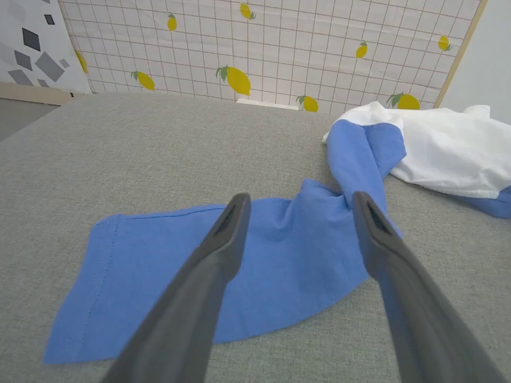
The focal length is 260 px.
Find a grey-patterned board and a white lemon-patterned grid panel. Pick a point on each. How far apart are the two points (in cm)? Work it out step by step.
Grey-patterned board: at (6, 48), depth ~ 88.3 cm
White lemon-patterned grid panel: at (272, 48), depth ~ 81.8 cm
Gap in the image plane ~ 98.2 cm
Depth gap = 88.3 - 81.8 = 6.5 cm
Straight-line distance = sqrt(gap in the image plane**2 + depth gap**2) = sqrt(98.2**2 + 6.5**2) = 98.4 cm
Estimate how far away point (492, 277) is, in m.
0.205
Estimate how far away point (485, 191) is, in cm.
25.1
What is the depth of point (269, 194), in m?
0.248
